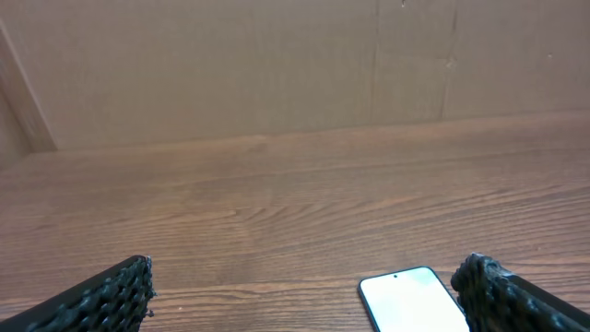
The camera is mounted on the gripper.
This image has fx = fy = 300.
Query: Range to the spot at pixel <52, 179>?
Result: Its depth is about 521 millimeters.
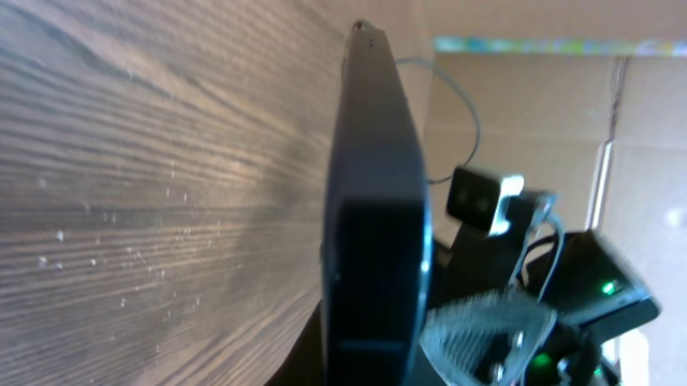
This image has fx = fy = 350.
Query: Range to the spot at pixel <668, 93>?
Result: Its depth is about 784 millimeters.
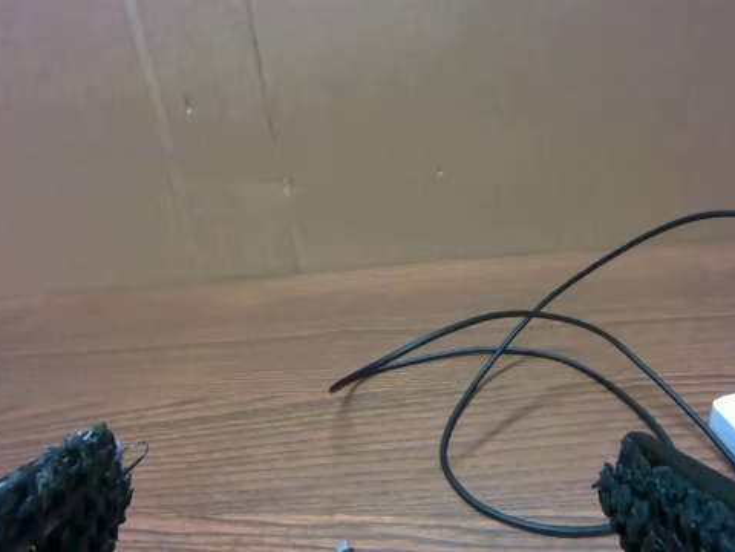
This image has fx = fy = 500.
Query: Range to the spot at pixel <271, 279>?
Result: Its depth is about 656 millimeters.
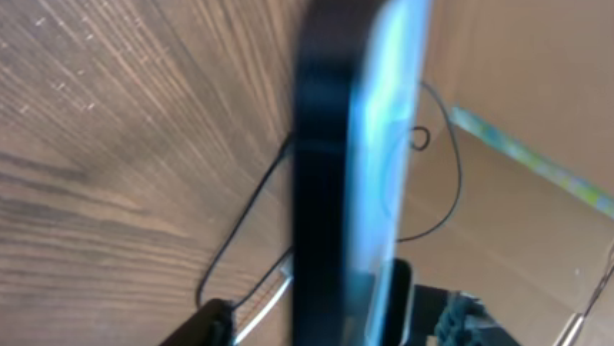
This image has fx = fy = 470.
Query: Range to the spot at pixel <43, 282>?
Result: Its depth is about 289 millimeters.
